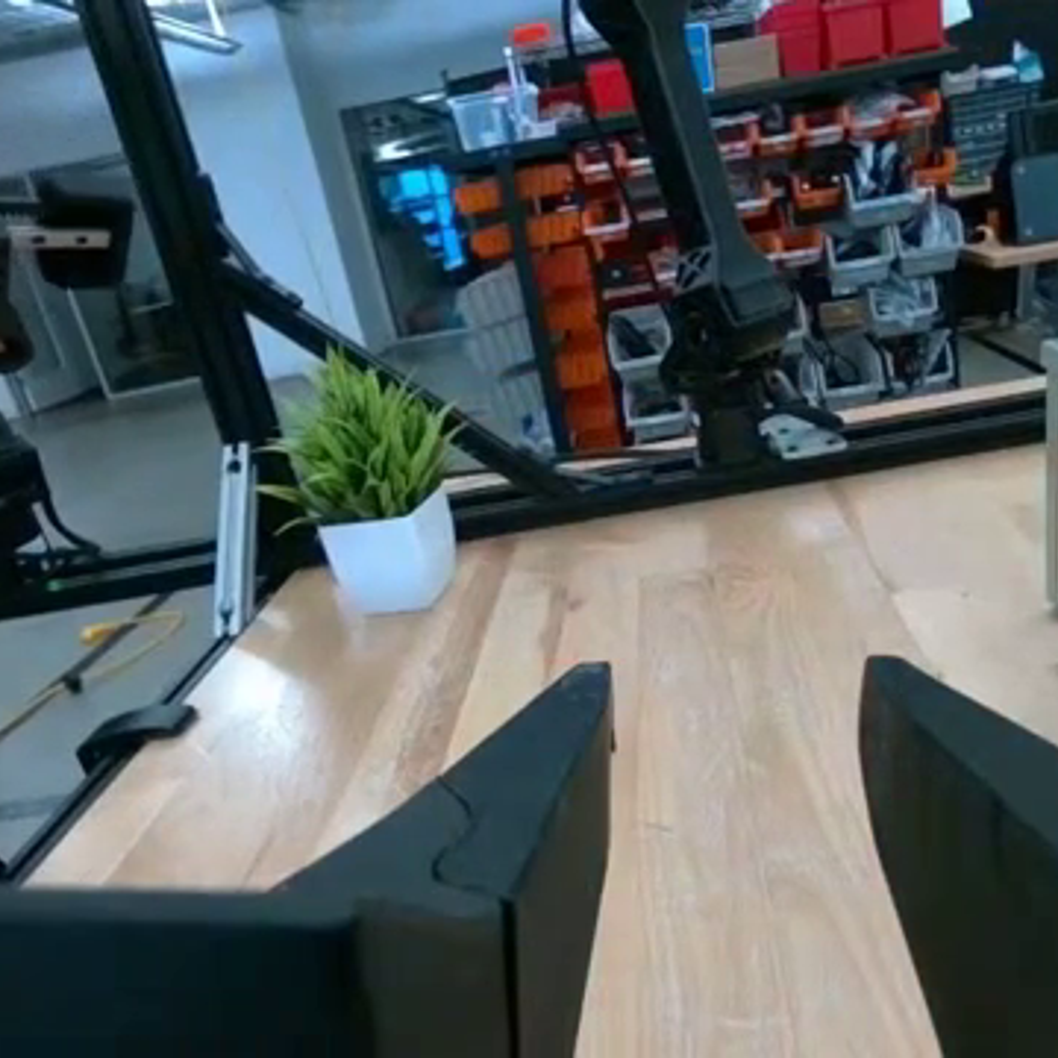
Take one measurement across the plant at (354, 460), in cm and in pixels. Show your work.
Physical span ≈ 9.8 cm
Opposite edges: (326, 524), (390, 382)
Apparent span = sqrt((390 - 326)^2 + (524 - 382)^2) = 156 px
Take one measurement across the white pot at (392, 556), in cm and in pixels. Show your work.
Physical span ≈ 7.9 cm
Opposite edges: (337, 579), (454, 541)
Apparent span = sqrt((454 - 337)^2 + (579 - 541)^2) = 123 px
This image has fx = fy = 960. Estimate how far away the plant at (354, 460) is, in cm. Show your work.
Distance = focal length * physical span / apparent span = 960 * 9.8 / 156 = 60.3 cm
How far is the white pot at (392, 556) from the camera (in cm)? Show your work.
Distance = focal length * physical span / apparent span = 960 * 7.9 / 123 = 61.7 cm
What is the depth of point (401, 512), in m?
0.60
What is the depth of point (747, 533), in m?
0.64
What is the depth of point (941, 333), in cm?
218.9
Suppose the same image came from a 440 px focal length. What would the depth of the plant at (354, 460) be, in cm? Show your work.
Distance = focal length * physical span / apparent span = 440 * 9.8 / 156 = 27.6 cm
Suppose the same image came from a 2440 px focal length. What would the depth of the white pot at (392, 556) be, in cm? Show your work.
Distance = focal length * physical span / apparent span = 2440 * 7.9 / 123 = 156.7 cm
